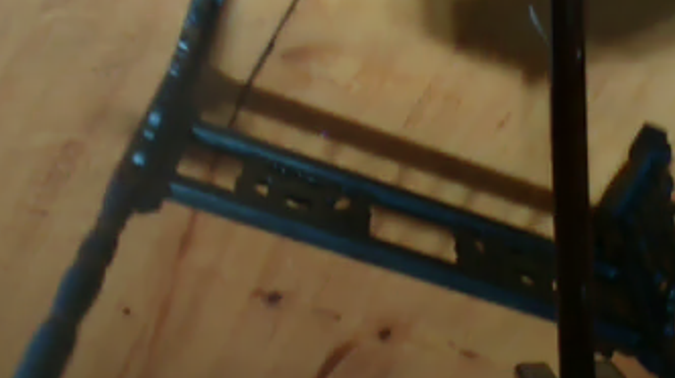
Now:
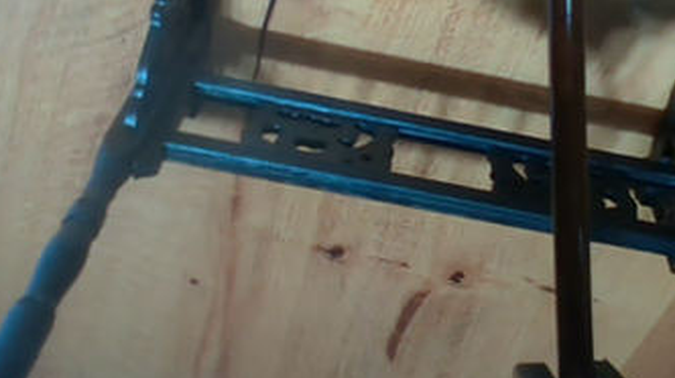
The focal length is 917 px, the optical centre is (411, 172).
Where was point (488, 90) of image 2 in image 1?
[446, 166]
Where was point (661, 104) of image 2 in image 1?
[595, 202]
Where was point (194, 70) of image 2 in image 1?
[191, 116]
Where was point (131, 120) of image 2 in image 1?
[138, 158]
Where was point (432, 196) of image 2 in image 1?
[398, 259]
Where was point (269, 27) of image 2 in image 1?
[254, 83]
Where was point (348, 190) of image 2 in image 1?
[331, 249]
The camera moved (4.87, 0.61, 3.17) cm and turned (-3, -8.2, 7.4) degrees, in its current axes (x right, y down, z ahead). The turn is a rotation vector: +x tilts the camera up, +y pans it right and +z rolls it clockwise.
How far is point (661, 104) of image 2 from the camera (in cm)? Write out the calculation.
Same point in image 1: (595, 202)
Lens distortion: small
Without the rotation = (595, 202) rotated by (3, 8.2, -7.4) degrees = (736, 121)
Shift in x = 736 - 661 = 75 px
Pixels from centre = 736 - 411 = 325 px
Depth = (focal length * move right - pixels from centre * move ahead) / shift = (917 * 4.87 - 325 * 3.17) / 75 = (4465.79 - 1030.25) / 75 = 3435.54 / 75 = 45.8 cm
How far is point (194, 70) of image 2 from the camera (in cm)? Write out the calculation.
Same point in image 1: (191, 116)
Lens distortion: small
Without the rotation = (191, 116) rotated by (3, 8.2, -7.4) degrees = (317, 90)
Shift in x = 317 - 194 = 123 px
Pixels from centre = 317 - 411 = -94 px
Depth = (focal length * move right - pixels from centre * move ahead) / shift = (917 * 4.87 - (-94) * 3.17) / 123 = (4465.79 - (-297.98)) / 123 = 4763.77 / 123 = 38.7 cm
